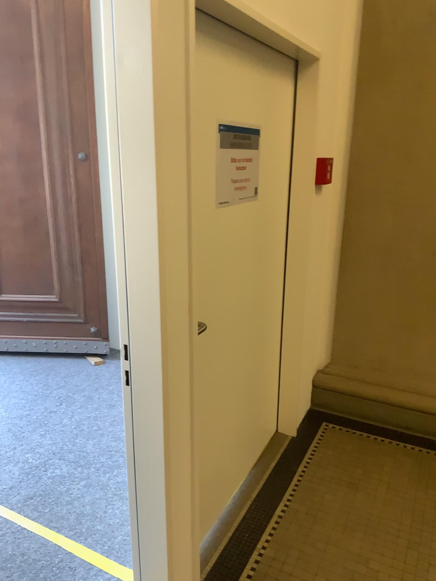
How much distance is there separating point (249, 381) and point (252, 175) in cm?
99

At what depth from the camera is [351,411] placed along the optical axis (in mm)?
2982

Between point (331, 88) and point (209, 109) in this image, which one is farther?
point (331, 88)

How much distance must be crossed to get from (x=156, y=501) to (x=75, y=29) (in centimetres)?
291

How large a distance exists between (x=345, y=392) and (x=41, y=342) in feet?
7.46

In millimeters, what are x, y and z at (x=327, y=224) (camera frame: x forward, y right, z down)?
(2875, 655, -354)

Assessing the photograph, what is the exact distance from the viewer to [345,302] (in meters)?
2.96

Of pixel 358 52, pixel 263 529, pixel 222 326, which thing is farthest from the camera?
pixel 358 52

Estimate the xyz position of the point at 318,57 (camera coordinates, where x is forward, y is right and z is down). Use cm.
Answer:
(218, 45, -103)

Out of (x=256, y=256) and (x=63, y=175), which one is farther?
(x=63, y=175)

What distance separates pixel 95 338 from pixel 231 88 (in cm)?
242

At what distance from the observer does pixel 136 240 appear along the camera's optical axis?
4.04ft

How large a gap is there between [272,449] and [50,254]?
2073mm

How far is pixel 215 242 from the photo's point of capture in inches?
69.8

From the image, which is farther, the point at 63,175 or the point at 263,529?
the point at 63,175

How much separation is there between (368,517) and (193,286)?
1459 millimetres

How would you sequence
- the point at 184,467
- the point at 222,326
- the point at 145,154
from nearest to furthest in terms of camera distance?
1. the point at 145,154
2. the point at 184,467
3. the point at 222,326

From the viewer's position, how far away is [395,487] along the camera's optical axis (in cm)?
236

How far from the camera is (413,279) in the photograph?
2721 millimetres

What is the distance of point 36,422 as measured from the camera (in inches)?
113

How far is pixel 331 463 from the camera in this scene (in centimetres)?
255

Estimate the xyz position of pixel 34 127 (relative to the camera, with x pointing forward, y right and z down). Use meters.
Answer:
(3.25, -1.23, -1.06)

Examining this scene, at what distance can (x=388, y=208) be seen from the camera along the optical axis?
2.70 meters
